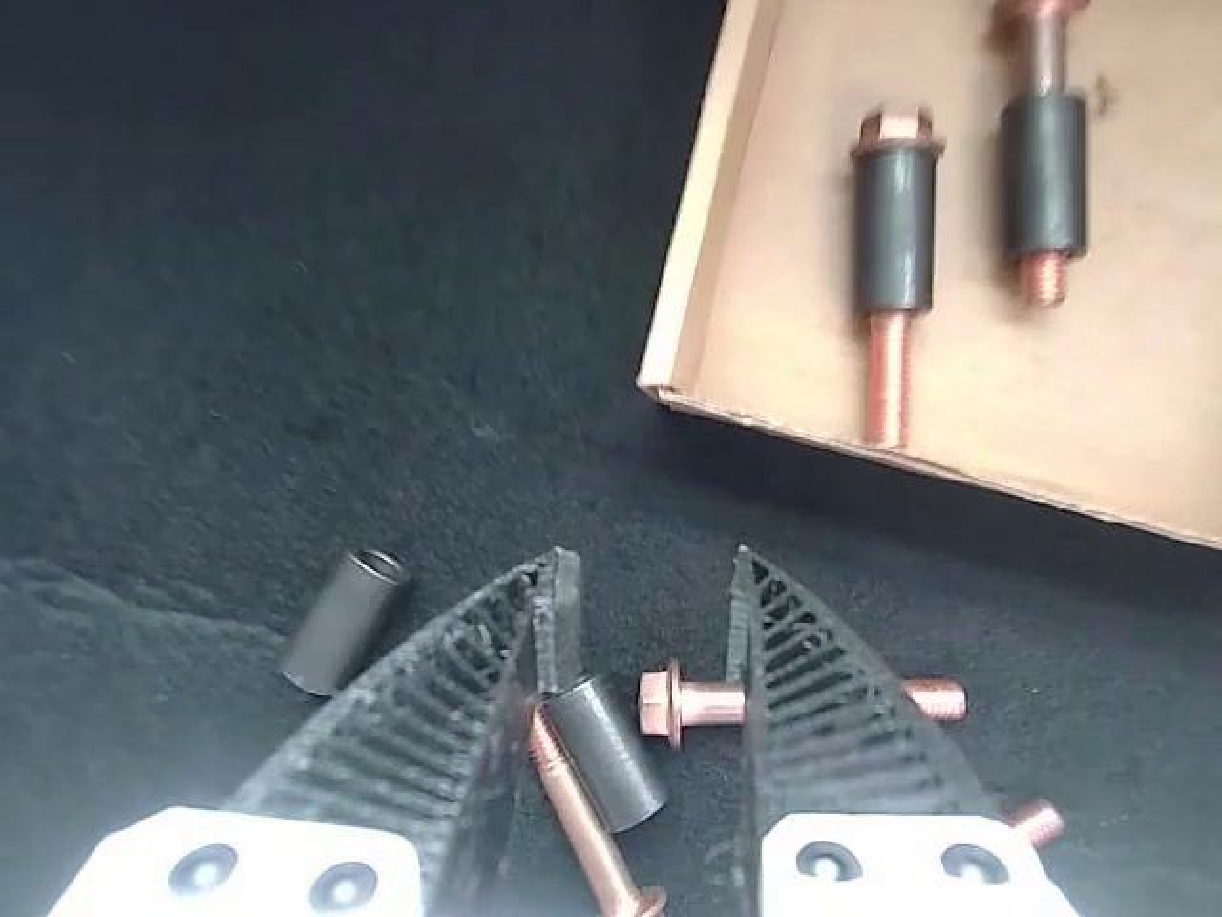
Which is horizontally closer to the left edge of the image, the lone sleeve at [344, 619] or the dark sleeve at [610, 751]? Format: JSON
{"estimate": "the lone sleeve"}
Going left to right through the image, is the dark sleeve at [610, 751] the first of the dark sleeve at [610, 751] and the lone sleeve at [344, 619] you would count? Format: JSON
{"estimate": "no"}
